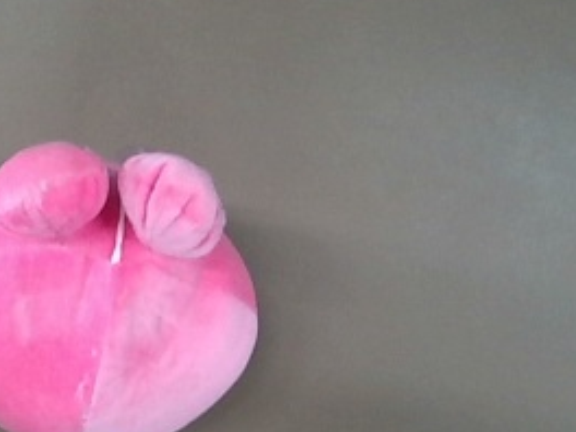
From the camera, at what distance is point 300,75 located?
21.66 inches

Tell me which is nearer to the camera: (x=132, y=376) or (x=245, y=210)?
(x=132, y=376)

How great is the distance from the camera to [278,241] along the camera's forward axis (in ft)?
1.808

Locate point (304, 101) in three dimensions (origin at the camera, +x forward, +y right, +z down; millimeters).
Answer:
(551, 8, -72)

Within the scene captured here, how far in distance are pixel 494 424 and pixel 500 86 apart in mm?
224

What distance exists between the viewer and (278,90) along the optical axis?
0.547 meters

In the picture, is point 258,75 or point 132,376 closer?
point 132,376

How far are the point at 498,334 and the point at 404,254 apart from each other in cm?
8.6

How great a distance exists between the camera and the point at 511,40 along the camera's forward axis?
1.901 feet

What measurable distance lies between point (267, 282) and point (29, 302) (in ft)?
0.637

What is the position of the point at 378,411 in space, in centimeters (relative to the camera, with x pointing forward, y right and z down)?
(57.1, 5.9, 13.1)

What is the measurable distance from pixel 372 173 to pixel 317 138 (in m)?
0.042

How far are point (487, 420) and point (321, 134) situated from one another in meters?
0.223

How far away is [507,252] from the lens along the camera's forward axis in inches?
23.05

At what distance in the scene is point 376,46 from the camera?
560 millimetres

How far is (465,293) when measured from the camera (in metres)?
0.581

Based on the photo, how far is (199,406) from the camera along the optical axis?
44.5 cm

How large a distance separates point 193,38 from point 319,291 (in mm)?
180

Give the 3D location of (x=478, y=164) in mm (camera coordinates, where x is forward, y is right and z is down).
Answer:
(579, 121, -32)

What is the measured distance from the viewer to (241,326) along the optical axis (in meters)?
0.445
